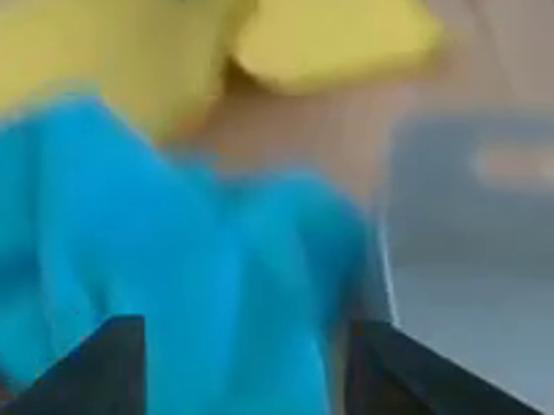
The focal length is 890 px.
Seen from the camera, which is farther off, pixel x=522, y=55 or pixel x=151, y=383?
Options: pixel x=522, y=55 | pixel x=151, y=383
pixel x=522, y=55
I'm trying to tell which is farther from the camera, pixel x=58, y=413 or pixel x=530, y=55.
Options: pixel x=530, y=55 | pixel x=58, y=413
pixel x=530, y=55
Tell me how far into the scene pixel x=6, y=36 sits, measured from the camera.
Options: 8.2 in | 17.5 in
17.5 in
